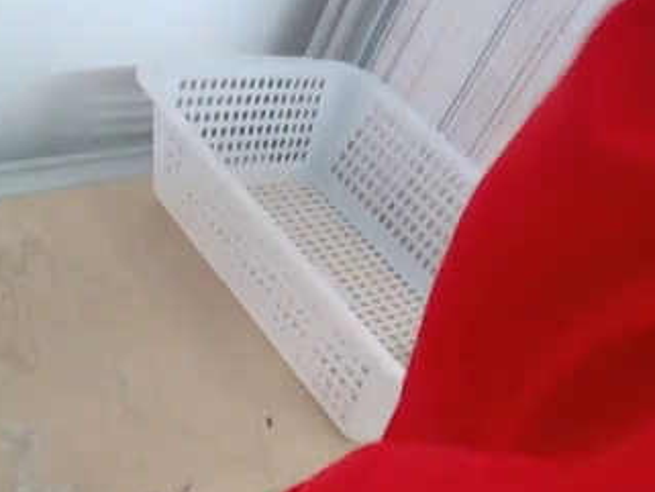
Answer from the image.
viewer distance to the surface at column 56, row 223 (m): 0.582
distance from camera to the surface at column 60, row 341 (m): 0.498
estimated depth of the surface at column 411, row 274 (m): 0.716
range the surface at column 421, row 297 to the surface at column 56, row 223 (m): 0.313
